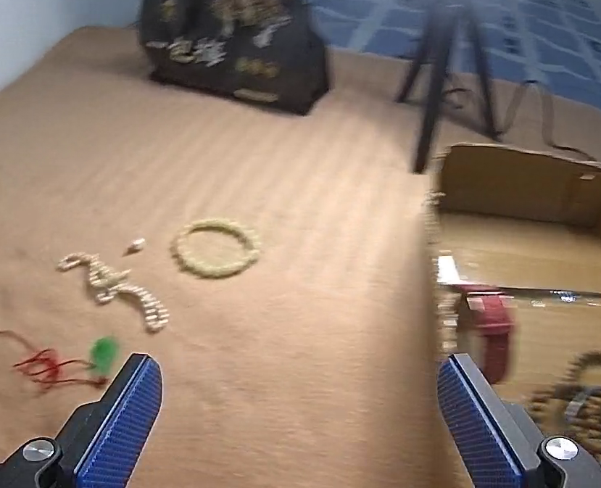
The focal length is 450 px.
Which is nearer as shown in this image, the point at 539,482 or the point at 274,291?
the point at 539,482

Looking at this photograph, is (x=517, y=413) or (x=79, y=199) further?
(x=79, y=199)

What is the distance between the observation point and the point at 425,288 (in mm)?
295

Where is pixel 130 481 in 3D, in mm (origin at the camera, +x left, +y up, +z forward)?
(92, -129, 204)

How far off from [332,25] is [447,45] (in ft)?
1.28

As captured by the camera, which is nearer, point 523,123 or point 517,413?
point 517,413

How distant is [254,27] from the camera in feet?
1.38

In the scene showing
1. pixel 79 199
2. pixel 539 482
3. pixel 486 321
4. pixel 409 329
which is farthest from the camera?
pixel 79 199

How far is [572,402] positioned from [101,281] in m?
0.32

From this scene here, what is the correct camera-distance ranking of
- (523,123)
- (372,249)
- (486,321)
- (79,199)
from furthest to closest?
(523,123), (79,199), (372,249), (486,321)

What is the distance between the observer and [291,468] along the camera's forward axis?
21.4 cm

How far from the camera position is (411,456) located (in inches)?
8.51

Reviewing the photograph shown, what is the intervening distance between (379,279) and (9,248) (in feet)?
0.99

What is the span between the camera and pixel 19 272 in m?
0.30

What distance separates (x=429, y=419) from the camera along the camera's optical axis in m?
0.23

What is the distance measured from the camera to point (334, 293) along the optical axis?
0.29m

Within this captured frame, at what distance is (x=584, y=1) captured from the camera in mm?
1085

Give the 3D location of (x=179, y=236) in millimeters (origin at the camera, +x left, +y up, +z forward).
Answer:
(90, 6, 325)

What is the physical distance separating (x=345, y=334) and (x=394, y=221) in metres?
0.11

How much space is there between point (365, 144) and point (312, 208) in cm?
10.7

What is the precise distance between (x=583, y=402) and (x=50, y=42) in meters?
0.82

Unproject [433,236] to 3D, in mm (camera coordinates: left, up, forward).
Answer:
(-75, 4, 244)

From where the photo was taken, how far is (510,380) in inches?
9.40
